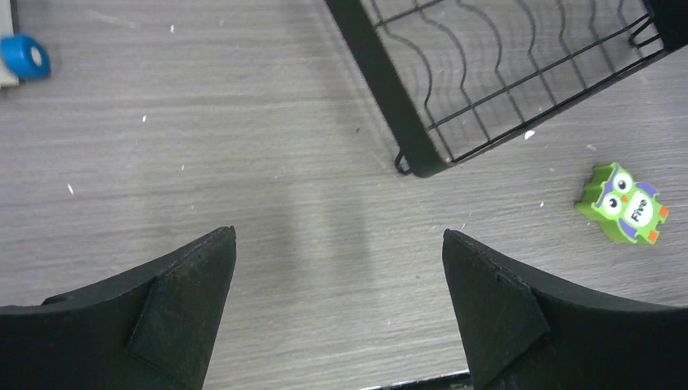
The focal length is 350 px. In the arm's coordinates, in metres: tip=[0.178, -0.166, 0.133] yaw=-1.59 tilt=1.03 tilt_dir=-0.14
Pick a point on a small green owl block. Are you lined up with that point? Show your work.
Small green owl block: pixel (620, 203)
Spot straight below the gripper: (307, 243)
Offset right in the picture ~ 0.264 m
Offset up in the picture ~ 0.034 m
Picture right, in the arm's axes = (cos(yaw), sin(yaw)) = (cos(-1.59), sin(-1.59)) = (-0.019, -1.000)
Picture up, in the arm's axes = (-sin(yaw), cos(yaw)) = (1.000, -0.019)
Move = offset right * picture right + offset up * picture up = 0.264 * (-0.019, -1.000) + 0.034 * (1.000, -0.019) = (0.029, -0.265) m
New position = tip + move = (0.178, -0.166) + (0.029, -0.265) = (0.207, -0.431) m
Distance to move = sqrt(0.029**2 + (-0.265)**2) = 0.267 m
Lined up (within 0.02 m)? 0.267 >= 0.02, so no
